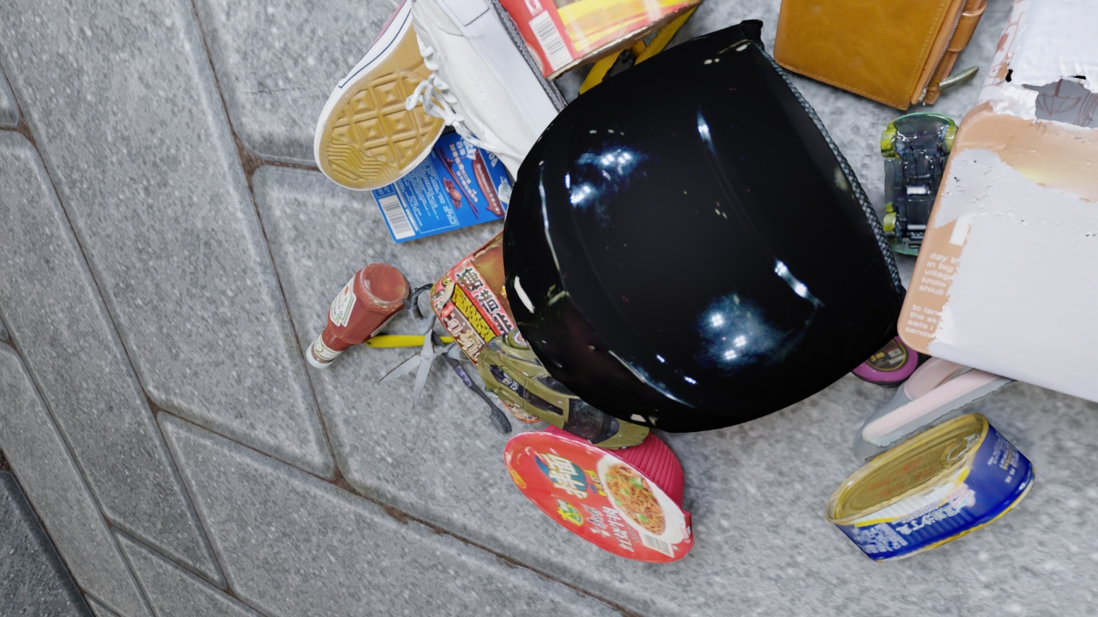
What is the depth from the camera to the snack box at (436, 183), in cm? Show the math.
Edges: (374, 200), (505, 168)
Actual size across the view ≈ 12.6 cm
Apparent size = √((505 - 374)² + (200 - 168)²) = 135 px
Focal length ≈ 790 px
Depth = focal length × actual size / apparent size = 790 × 12.6 / 135 = 73.7 cm
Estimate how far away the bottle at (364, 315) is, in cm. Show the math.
Edges: (307, 361), (400, 271)
Actual size across the view ≈ 14.7 cm
Apparent size = √((400 - 307)² + (361 - 271)²) = 129 px
Depth = focal length × actual size / apparent size = 790 × 14.7 / 129 = 90.0 cm
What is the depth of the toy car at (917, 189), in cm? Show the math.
Edges: (936, 113), (893, 250)
Actual size across the view ≈ 9.0 cm
Apparent size = √((936 - 893)² + (250 - 113)²) = 144 px
Depth = focal length × actual size / apparent size = 790 × 9.0 / 144 = 49.4 cm
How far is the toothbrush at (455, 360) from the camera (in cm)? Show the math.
Edges: (417, 287), (505, 434)
Actual size across the view ≈ 18.2 cm
Apparent size = √((505 - 417)² + (434 - 287)²) = 171 px
Depth = focal length × actual size / apparent size = 790 × 18.2 / 171 = 84.1 cm
